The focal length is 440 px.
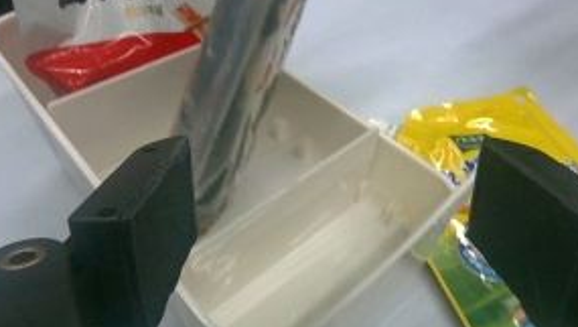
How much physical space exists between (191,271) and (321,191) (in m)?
0.079

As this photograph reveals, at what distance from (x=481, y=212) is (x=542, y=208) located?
0.066 feet

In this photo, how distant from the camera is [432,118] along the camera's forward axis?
30.6 cm

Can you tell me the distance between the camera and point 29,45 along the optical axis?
0.746 feet

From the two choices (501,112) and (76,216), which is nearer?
(76,216)

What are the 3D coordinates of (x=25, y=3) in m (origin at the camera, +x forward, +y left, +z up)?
(0.215, 0.124, 0.075)

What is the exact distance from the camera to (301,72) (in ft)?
1.239

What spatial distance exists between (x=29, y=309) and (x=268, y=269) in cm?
18.2

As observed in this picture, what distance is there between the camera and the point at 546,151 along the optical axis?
28.1 cm

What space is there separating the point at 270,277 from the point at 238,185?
0.227 feet

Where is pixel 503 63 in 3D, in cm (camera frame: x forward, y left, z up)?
(39.9, -19.7, 9.1)

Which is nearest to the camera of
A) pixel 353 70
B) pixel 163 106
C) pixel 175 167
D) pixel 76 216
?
pixel 76 216

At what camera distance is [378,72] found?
0.382m

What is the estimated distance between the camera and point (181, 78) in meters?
0.288

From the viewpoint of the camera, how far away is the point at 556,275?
7.6 cm

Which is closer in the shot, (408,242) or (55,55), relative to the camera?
(408,242)

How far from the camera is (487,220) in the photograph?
0.321 ft

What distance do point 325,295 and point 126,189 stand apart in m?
0.167

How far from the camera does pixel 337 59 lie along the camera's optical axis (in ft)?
1.291

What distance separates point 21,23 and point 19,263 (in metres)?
0.187

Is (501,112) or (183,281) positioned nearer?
(183,281)

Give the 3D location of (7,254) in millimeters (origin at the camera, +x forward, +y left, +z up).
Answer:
(73, 46, -15)

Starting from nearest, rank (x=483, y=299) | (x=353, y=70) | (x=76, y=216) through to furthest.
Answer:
1. (x=76, y=216)
2. (x=483, y=299)
3. (x=353, y=70)
